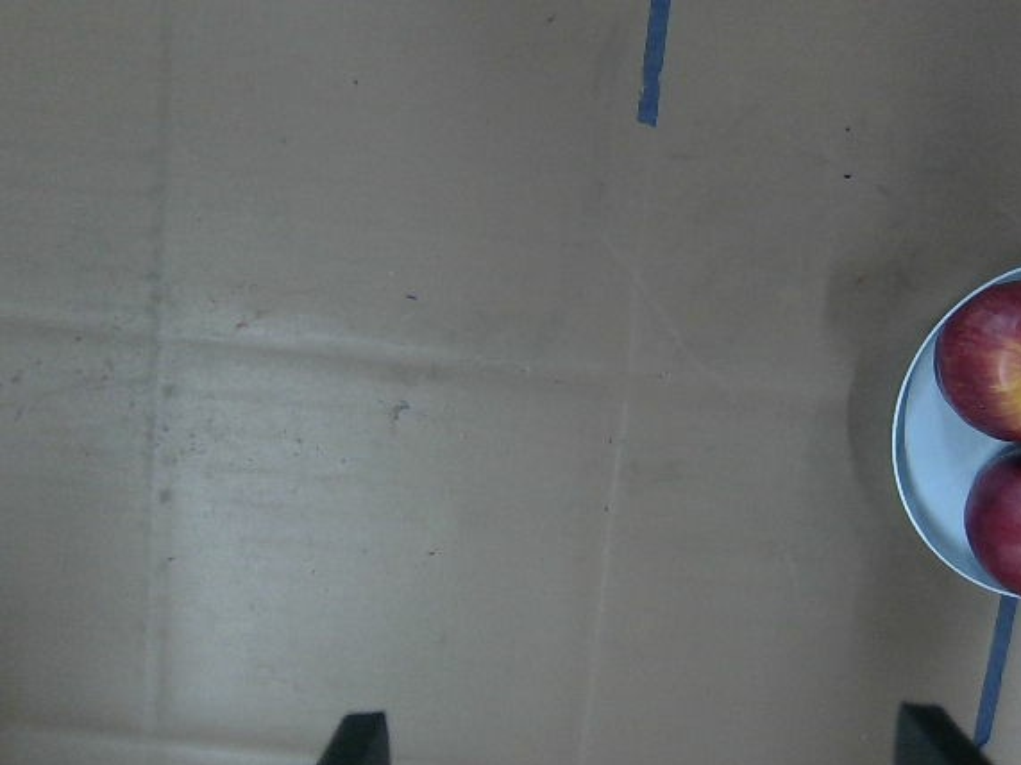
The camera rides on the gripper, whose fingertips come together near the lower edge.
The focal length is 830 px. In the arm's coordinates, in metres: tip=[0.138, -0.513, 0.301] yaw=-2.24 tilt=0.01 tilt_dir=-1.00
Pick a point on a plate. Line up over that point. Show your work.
Plate: at (921, 483)
Spot straight below the gripper: (598, 489)
Error right in the image ≈ 0.180 m
Error up in the image ≈ 0.001 m
Image right, in the arm's axes = (cos(yaw), sin(yaw)) = (cos(-2.24), sin(-2.24)) = (-0.620, -0.784)
Image up, in the arm's axes = (-sin(yaw), cos(yaw)) = (0.784, -0.620)
Move = error right · image right + error up · image up = 0.180 · (-0.620, -0.784) + 0.001 · (0.784, -0.620) = (-0.111, -0.142) m
Goal = tip + move = (0.138, -0.513) + (-0.111, -0.142) = (0.027, -0.655) m
Length of the move = √((-0.111)² + (-0.142)²) = 0.180 m
Lined up to begin with (within 0.02 m)? 0.180 ≥ 0.02, so no
